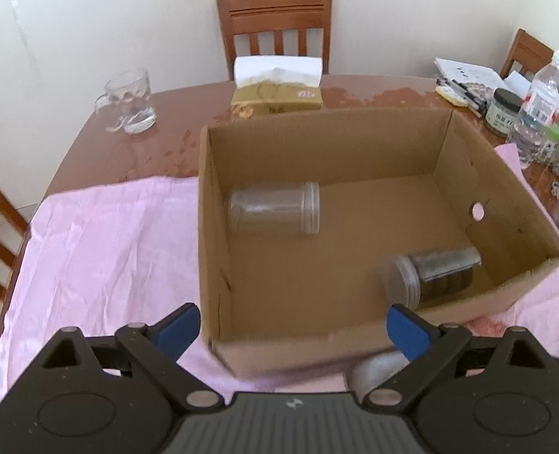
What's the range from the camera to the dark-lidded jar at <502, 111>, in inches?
Approximately 16.8 inches.
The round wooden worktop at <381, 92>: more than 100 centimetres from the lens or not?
Nope.
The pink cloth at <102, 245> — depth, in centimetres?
Approximately 32.4 centimetres.
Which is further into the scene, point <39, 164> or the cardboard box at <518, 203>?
Point <39, 164>.
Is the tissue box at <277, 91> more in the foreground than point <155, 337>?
Nope.
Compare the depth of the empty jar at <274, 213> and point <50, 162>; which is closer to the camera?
The empty jar at <274, 213>.
